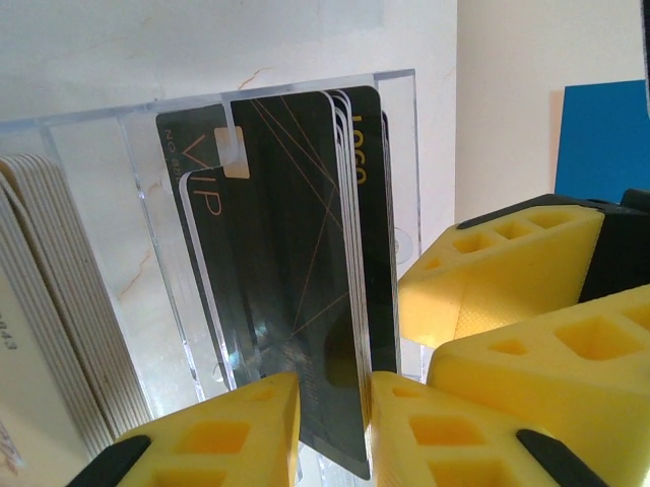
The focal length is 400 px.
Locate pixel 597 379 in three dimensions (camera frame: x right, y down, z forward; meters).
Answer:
(0.042, 0.021, 0.062)

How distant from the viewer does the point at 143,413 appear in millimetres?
103

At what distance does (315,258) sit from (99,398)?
0.062 meters

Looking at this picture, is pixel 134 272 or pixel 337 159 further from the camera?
pixel 134 272

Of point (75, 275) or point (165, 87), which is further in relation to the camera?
point (165, 87)

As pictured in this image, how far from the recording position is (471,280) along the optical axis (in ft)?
0.359

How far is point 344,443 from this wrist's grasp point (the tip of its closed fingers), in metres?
0.017

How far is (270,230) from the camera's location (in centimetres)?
8.8

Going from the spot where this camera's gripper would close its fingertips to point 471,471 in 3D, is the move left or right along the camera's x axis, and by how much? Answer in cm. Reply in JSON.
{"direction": "right", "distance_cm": 2.0}

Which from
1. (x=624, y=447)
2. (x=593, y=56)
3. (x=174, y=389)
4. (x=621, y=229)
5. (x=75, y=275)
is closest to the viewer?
(x=624, y=447)

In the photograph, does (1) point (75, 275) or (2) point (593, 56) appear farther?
(2) point (593, 56)

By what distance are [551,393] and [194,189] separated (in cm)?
8.6

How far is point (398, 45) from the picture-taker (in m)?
0.341

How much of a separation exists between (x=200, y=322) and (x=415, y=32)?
337 mm

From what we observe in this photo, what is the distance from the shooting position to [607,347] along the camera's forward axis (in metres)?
0.072

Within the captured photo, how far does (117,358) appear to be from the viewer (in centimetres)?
9.6

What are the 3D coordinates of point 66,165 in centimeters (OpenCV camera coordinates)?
(-8.1, -2.4, 12.3)

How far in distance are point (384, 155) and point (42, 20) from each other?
110mm

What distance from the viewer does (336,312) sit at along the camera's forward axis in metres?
0.084

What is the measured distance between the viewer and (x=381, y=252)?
86mm

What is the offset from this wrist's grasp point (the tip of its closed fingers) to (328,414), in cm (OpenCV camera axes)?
(-0.1, 0.8, 0.5)

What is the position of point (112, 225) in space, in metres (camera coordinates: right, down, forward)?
(-0.074, -0.006, 0.138)

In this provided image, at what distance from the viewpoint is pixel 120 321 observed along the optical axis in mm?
143

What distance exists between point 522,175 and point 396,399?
22.22 inches

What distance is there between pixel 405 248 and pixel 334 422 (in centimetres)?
31.4

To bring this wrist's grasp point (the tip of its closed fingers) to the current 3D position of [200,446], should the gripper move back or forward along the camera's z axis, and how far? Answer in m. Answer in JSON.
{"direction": "back", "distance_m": 0.025}

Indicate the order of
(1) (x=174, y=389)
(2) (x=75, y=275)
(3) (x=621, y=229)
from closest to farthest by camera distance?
(2) (x=75, y=275)
(3) (x=621, y=229)
(1) (x=174, y=389)
